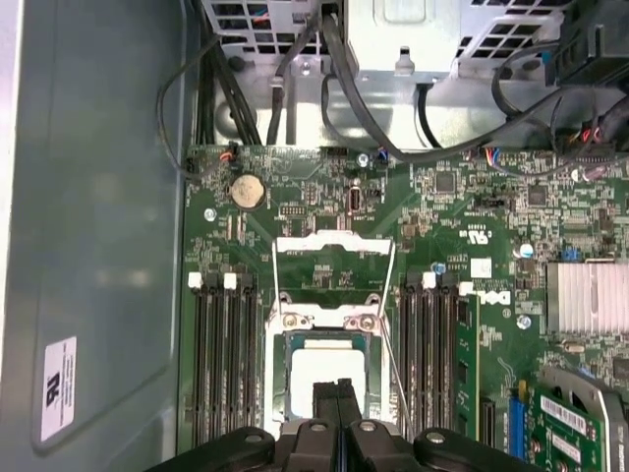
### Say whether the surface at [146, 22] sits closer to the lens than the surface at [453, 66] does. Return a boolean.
true

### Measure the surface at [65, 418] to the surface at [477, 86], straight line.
I get 11.3 inches.

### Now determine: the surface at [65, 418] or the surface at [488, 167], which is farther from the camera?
Looks like the surface at [488, 167].

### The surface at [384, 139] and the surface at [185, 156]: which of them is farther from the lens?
My answer is the surface at [185, 156].

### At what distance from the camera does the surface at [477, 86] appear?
I'd estimate 10.3 inches.

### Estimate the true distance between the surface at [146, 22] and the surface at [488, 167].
Best guess: 8.3 inches.

